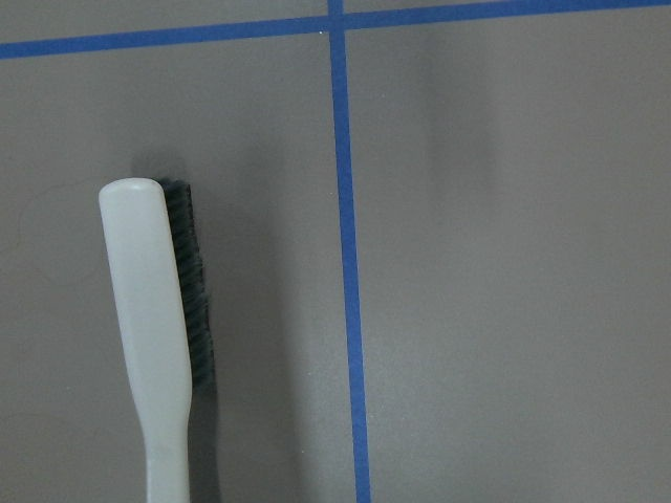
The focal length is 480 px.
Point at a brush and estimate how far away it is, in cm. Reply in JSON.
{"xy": [148, 214], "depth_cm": 28.4}
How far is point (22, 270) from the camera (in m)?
0.34
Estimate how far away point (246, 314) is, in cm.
33.2
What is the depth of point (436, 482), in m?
0.34
